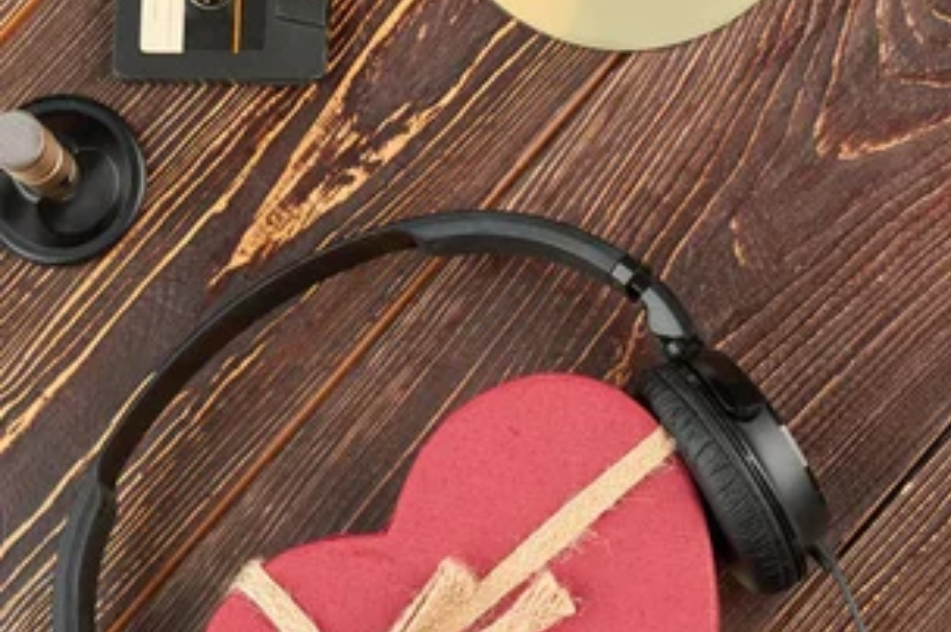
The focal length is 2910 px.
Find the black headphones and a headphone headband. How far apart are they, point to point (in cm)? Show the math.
Black headphones: pixel (674, 395), depth ≈ 82.9 cm
Headphone headband: pixel (242, 317), depth ≈ 86.7 cm
Gap in the image plane ≈ 13.0 cm
Depth gap = 86.7 - 82.9 = 3.8 cm
Distance = √(gap in the image plane² + depth gap²) = √(13.0² + 3.8²) = 13.5 cm
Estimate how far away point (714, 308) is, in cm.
90.2
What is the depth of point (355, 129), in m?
0.921
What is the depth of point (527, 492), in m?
0.841
